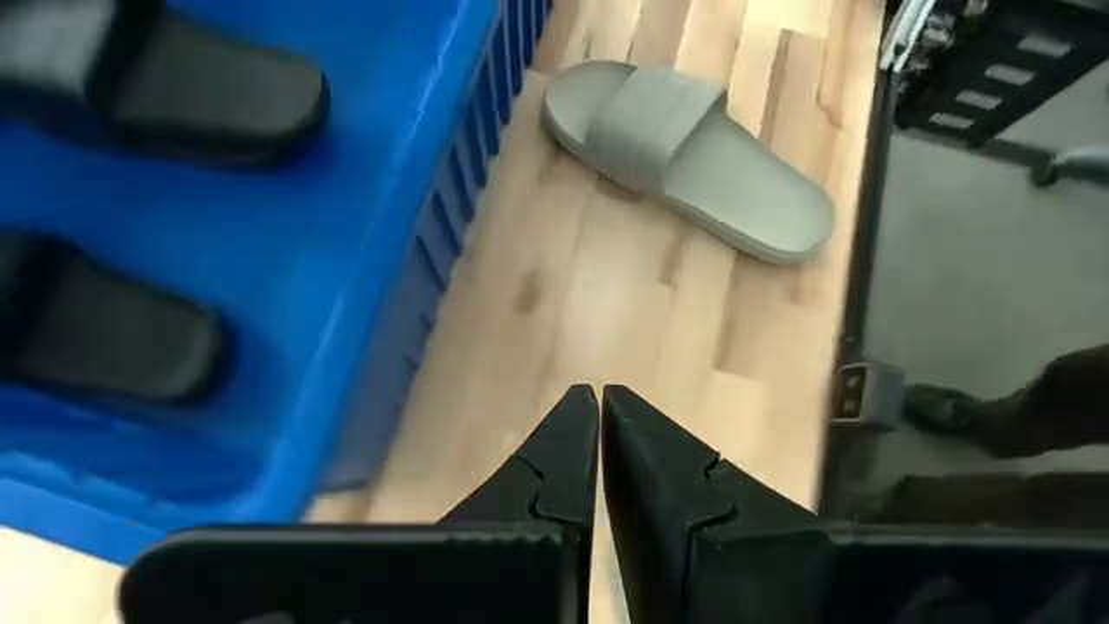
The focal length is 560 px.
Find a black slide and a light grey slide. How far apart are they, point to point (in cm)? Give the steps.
Black slide: at (106, 337), depth ≈ 40.2 cm
Light grey slide: at (636, 118), depth ≈ 43.1 cm
Gap in the image plane ≈ 42.2 cm
Depth gap = 43.1 - 40.2 = 2.9 cm
Total distance = √(gap in the image plane² + depth gap²) = √(42.2² + 2.9²) = 42.3 cm
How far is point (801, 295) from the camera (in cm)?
45.9
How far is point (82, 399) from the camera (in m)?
0.40
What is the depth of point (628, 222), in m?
0.47
